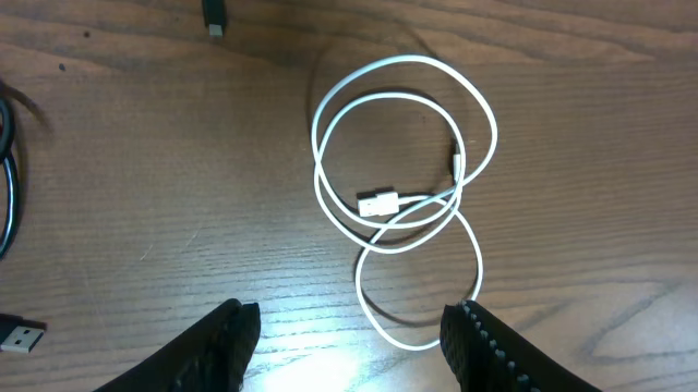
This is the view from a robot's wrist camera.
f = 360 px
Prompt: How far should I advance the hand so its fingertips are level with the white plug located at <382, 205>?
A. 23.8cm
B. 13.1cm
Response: B

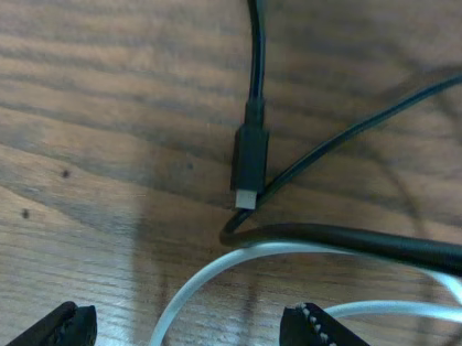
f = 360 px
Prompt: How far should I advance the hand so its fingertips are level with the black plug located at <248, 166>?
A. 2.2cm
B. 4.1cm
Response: B

